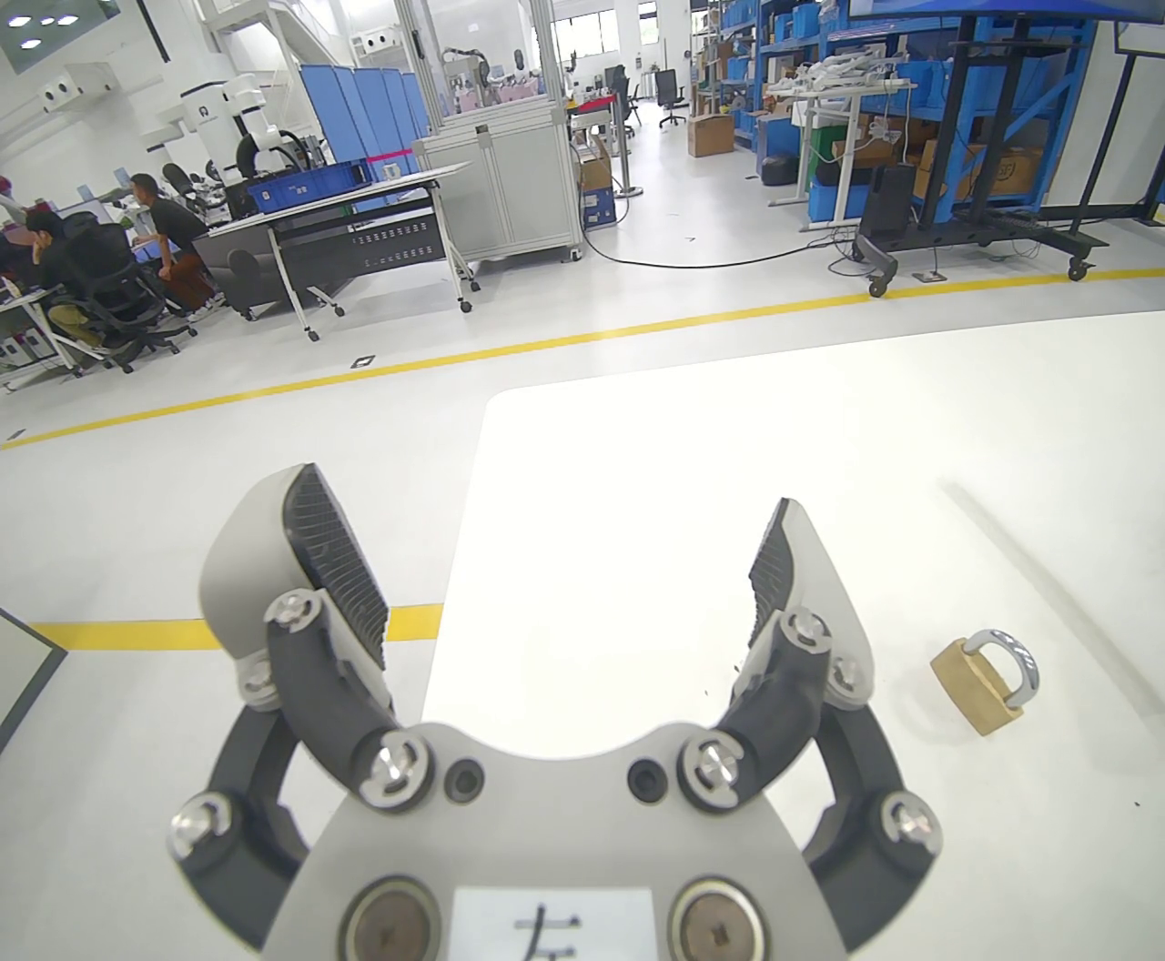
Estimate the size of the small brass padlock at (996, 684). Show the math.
Physical span ≈ 4.6 cm
Edges: (963, 638), (1019, 716)
Span in the image = sqrt((1019 - 963)^2 + (716 - 638)^2) = 96 px
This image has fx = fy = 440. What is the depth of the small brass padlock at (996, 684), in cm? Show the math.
Distance = focal length * physical span / span in the image = 440 * 4.6 / 96 = 21.1 cm
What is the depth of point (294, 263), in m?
2.78
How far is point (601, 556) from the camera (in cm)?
34.9
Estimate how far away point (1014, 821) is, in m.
0.19
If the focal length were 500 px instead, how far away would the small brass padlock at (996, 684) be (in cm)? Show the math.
Distance = focal length * physical span / span in the image = 500 * 4.6 / 96 = 24.0 cm
